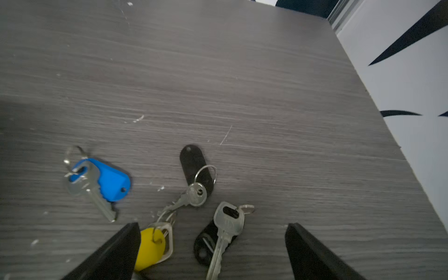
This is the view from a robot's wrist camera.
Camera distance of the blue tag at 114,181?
roughly 5.1 inches
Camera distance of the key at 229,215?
roughly 5.2 inches
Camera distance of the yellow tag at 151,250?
roughly 4.4 inches
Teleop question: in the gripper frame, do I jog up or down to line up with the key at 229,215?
down
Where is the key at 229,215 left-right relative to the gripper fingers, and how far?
0.4 inches to the right
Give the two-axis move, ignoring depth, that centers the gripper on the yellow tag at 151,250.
1.9 inches to the left / 1.1 inches down
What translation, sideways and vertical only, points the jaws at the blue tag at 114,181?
3.4 inches to the left / 0.0 inches up
